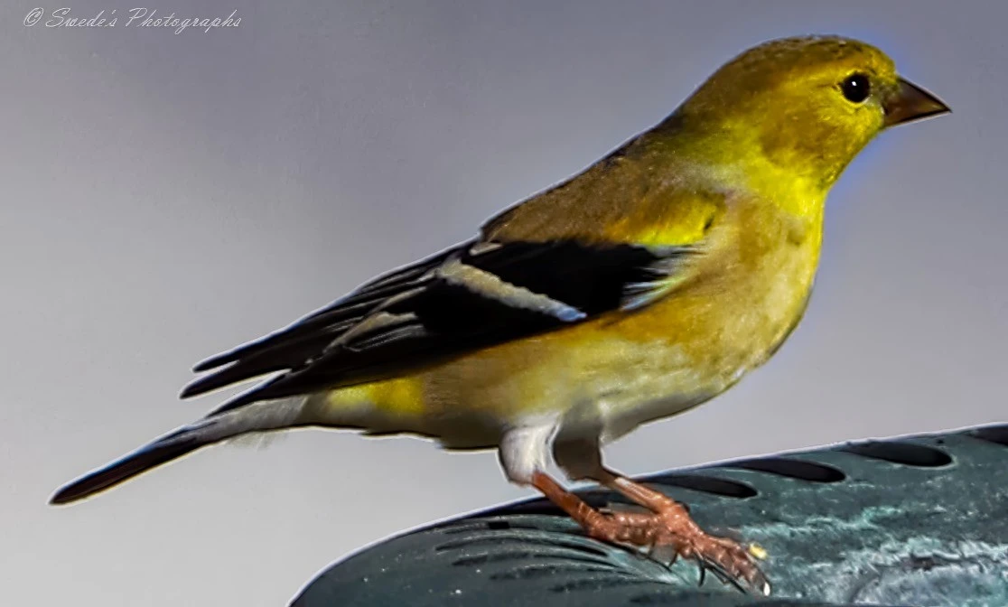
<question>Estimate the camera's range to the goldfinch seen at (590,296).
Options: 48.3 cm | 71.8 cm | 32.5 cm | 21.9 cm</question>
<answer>21.9 cm</answer>
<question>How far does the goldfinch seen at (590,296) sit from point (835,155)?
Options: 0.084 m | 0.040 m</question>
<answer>0.040 m</answer>
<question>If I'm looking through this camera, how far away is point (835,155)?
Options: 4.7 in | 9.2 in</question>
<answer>9.2 in</answer>
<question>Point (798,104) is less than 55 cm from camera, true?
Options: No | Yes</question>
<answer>Yes</answer>
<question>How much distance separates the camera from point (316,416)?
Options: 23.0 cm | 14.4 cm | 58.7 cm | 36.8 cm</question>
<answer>23.0 cm</answer>
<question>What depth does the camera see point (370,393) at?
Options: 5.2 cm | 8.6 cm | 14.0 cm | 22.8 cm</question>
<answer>22.8 cm</answer>
